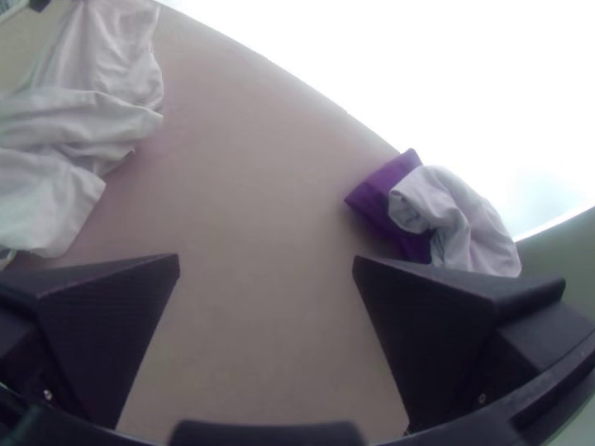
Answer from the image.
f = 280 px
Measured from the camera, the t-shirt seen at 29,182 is 24 centimetres away.
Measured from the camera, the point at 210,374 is 29 centimetres away.
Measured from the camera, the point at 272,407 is 30 centimetres away.
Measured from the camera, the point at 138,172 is 33 centimetres away.
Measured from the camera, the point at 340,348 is 36 centimetres away.
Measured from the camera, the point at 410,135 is 67 centimetres away.
